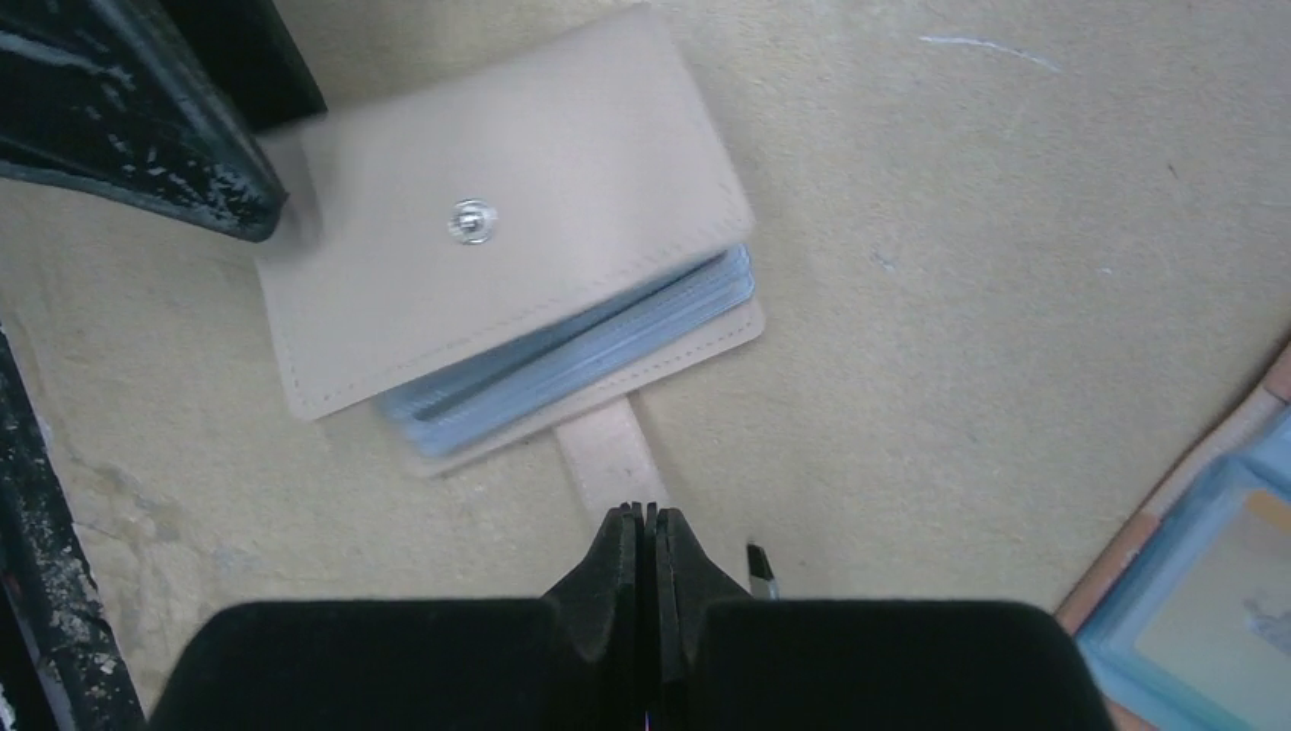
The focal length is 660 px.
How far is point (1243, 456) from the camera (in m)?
0.174
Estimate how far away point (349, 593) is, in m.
0.192
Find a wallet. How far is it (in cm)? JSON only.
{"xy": [504, 265], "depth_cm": 13.7}
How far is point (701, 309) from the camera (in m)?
0.166
